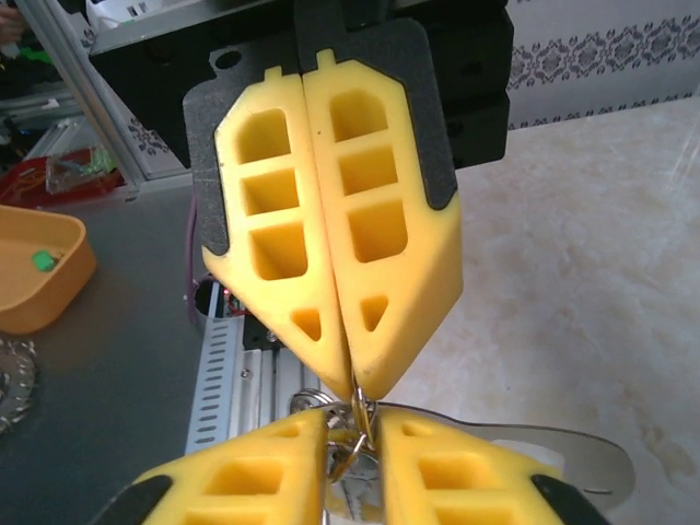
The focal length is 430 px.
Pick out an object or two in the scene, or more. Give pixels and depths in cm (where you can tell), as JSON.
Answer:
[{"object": "orange tray", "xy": [33, 263], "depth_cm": 60.0}, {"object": "flat grey keyring", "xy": [547, 443]}]

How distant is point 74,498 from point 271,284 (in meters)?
0.43

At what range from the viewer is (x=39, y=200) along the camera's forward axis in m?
0.73

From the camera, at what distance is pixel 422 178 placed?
78 millimetres

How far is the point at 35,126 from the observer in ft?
3.30

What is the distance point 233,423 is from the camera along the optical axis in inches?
16.14

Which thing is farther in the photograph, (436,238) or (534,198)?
(534,198)

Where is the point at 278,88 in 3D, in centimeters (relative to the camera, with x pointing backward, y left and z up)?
(-8.6, 1.5, 3.6)

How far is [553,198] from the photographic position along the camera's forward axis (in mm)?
569

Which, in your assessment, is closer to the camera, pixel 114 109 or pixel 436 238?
pixel 436 238

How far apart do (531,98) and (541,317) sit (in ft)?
1.52

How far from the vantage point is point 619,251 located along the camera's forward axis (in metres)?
0.49

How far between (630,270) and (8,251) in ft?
2.71

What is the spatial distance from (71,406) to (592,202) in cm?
65.7

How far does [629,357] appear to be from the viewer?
40.1cm

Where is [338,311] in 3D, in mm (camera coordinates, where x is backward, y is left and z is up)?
(-78, 2, -8)

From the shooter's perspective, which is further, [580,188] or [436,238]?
[580,188]

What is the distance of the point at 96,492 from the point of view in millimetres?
381
